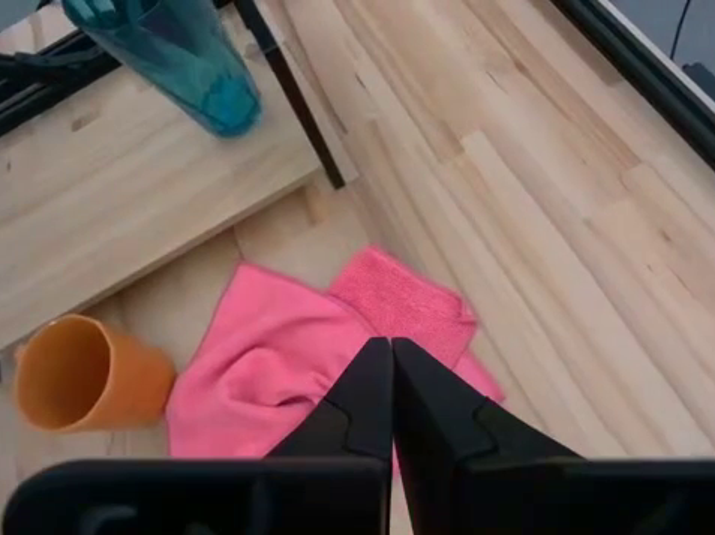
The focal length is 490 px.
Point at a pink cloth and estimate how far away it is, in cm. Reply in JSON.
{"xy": [288, 331], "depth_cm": 41.3}
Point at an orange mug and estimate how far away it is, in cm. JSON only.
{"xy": [72, 382], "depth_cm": 40.6}
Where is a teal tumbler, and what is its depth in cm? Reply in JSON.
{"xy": [165, 38], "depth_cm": 32.8}
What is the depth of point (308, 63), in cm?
53.0
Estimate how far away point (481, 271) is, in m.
0.41
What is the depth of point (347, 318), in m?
0.41
